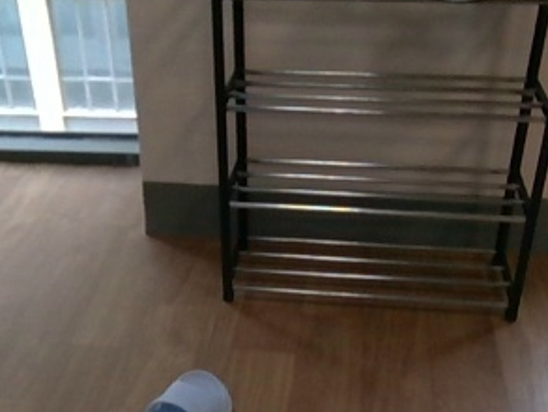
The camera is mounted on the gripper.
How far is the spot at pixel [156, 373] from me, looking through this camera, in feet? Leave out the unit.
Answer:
3.4
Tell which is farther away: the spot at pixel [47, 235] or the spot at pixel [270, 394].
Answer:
spot at pixel [47, 235]
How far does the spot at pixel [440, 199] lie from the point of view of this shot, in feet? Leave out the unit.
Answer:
4.4
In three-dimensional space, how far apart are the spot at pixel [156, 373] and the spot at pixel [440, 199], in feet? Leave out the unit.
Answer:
2.0
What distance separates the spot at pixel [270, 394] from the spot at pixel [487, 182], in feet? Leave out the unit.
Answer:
1.9
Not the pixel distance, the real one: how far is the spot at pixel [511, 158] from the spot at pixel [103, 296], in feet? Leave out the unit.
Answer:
2.4
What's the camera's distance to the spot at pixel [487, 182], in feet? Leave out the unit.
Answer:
4.3
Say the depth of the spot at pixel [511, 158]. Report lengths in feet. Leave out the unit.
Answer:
4.2
